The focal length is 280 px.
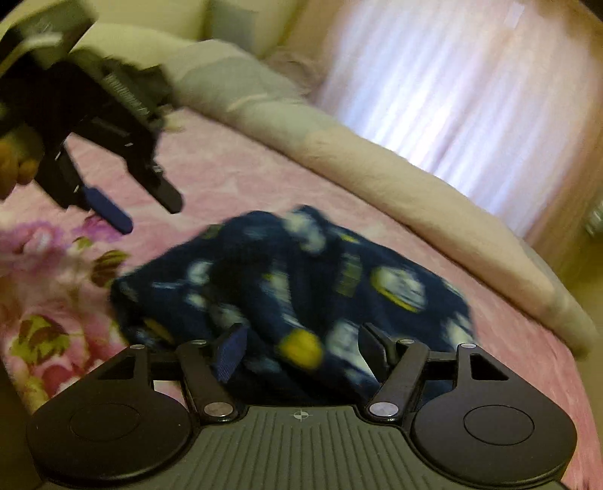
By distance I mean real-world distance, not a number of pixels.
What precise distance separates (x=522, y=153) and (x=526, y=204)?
0.342m

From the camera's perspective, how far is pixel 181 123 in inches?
26.26

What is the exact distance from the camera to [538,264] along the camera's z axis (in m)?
0.747

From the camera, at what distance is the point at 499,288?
1.994ft

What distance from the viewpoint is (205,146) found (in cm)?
57.8

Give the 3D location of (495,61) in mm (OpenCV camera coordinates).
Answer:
(1304, -1308, 1144)

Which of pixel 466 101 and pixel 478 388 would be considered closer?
pixel 478 388

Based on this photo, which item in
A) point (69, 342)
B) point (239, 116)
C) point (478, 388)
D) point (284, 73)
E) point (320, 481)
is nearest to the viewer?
point (320, 481)

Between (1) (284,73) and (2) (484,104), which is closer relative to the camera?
(2) (484,104)

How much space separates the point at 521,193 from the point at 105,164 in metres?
2.073

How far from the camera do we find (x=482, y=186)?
1.504 metres

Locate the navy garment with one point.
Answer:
[286, 287]

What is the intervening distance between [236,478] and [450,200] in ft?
2.963

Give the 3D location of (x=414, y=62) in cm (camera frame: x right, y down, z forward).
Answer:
(78.0, -130.7, 140.0)

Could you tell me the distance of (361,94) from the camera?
1633 mm

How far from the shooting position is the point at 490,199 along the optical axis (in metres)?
1.501

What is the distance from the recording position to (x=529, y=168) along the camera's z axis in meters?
1.302

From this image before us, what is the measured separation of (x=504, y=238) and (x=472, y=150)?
103.1 centimetres
